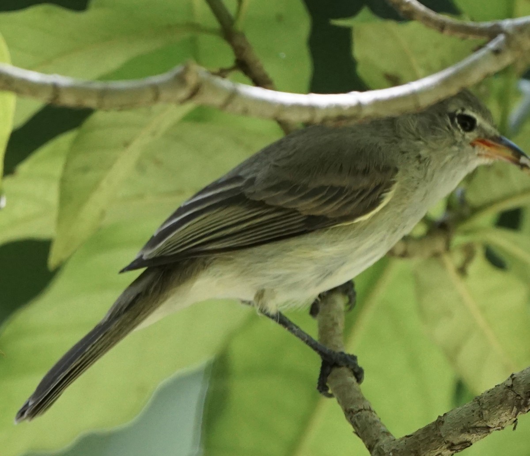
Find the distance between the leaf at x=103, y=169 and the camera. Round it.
0.22 metres, roughly.
